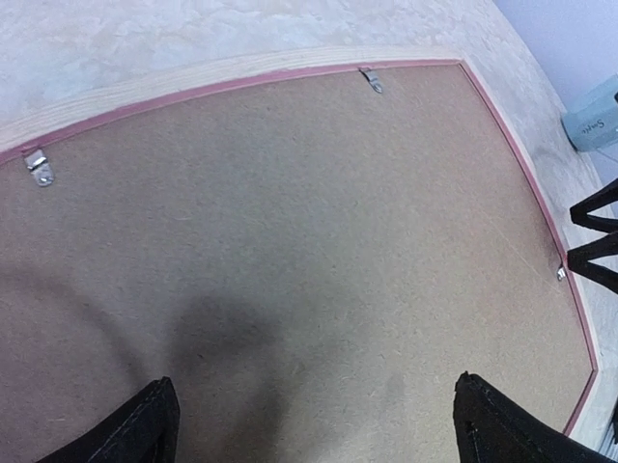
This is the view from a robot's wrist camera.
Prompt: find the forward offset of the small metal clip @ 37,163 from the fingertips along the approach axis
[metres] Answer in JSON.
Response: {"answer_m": 0.041}

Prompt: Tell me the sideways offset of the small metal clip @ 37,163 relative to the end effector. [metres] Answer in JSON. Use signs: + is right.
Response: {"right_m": -0.107}

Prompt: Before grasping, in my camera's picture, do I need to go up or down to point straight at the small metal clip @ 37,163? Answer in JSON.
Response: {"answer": "up"}

